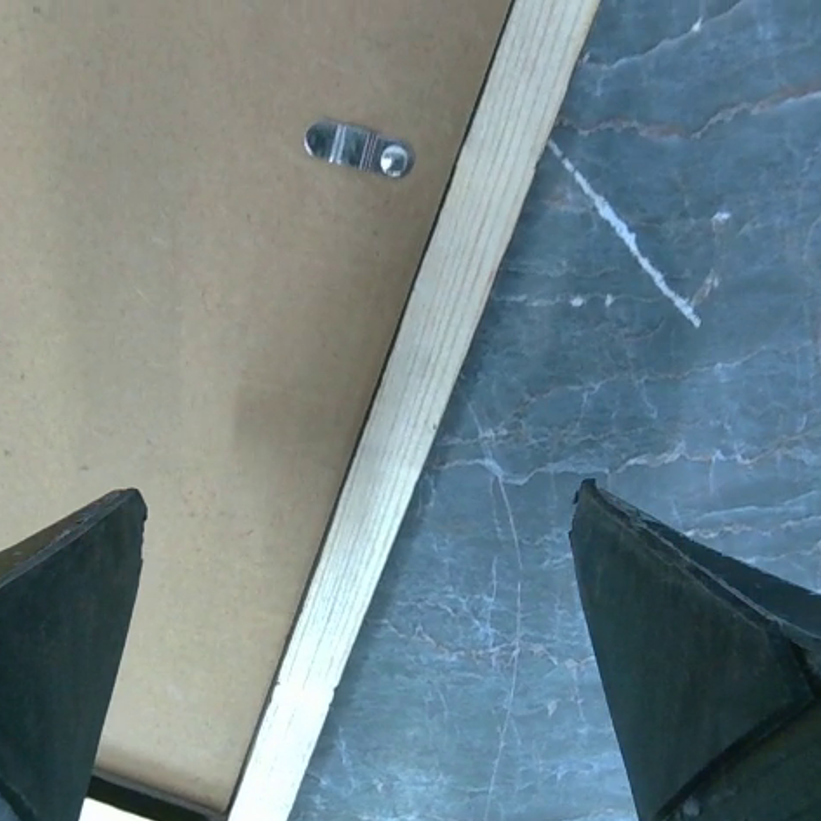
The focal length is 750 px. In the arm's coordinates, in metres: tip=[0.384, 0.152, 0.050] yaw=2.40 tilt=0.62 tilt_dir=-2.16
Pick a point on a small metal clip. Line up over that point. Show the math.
Small metal clip: at (343, 143)
Spot straight below the gripper: (371, 453)
Gap right in the picture ≈ -0.006 m
Gap up in the picture ≈ 0.070 m
Picture right, in the arm's axes = (cos(yaw), sin(yaw)) = (cos(2.40), sin(2.40)) = (-0.737, 0.675)
Picture up, in the arm's axes = (-sin(yaw), cos(yaw)) = (-0.675, -0.737)
Move = gap right * picture right + gap up * picture up = -0.006 * (-0.737, 0.675) + 0.070 * (-0.675, -0.737) = (-0.043, -0.056) m
Goal = tip + move = (0.384, 0.152) + (-0.043, -0.056) = (0.341, 0.096) m
Length of the move = sqrt((-0.043)^2 + (-0.056)^2) = 0.071 m
Lined up to begin with (within 0.02 m)? 0.071 >= 0.02, so no
